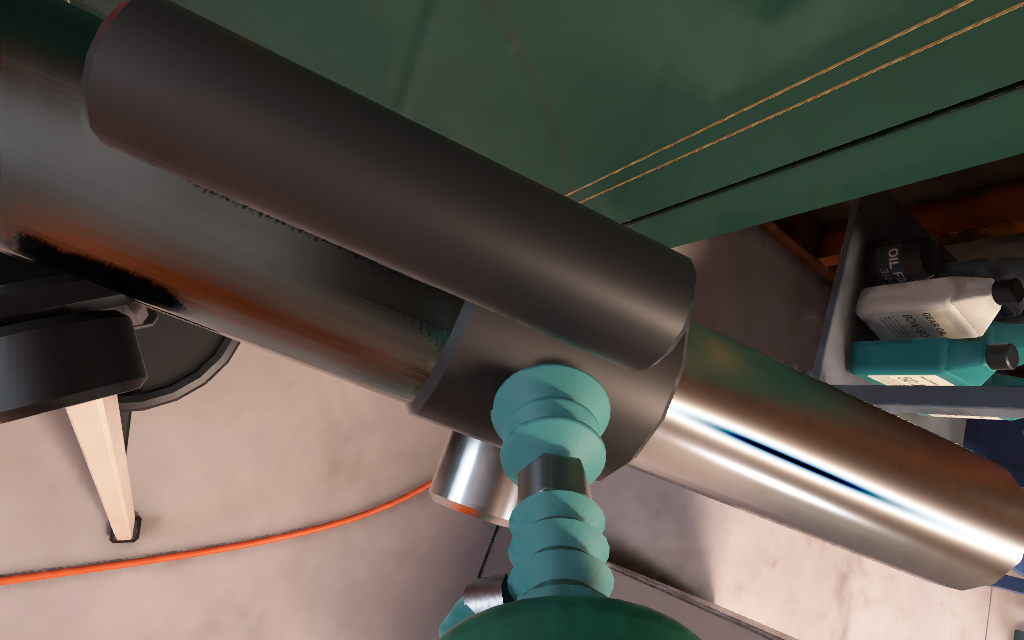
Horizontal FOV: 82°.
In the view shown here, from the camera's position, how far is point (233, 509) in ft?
2.557

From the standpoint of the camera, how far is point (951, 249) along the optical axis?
1301 millimetres

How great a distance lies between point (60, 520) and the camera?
0.692 metres

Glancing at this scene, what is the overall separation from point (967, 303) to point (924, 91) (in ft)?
2.193

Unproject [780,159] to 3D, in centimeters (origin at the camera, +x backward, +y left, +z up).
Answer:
(-43.2, -19.7, 11.7)

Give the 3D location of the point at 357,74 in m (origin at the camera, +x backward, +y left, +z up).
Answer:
(-0.533, 0.140, 0.222)

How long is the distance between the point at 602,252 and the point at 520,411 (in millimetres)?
39

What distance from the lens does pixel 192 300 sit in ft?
0.371

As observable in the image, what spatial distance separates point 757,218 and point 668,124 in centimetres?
13.3

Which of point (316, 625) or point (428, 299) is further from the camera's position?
point (316, 625)

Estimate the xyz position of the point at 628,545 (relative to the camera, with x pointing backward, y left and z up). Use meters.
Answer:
(-1.084, -0.214, -0.415)

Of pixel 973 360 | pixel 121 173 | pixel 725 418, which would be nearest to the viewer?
pixel 121 173

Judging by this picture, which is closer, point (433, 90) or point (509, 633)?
point (509, 633)

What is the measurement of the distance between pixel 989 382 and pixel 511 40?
0.915 metres

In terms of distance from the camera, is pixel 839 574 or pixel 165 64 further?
pixel 839 574

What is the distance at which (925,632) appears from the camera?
1.513 metres

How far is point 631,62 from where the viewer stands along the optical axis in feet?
1.313

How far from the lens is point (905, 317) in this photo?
0.927 meters

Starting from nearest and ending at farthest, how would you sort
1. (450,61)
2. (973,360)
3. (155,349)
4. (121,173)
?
1. (121,173)
2. (155,349)
3. (450,61)
4. (973,360)

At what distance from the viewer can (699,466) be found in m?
0.140

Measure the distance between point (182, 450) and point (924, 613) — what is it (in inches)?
69.66

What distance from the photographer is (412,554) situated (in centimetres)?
89.0

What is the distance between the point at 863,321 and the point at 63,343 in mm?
1118
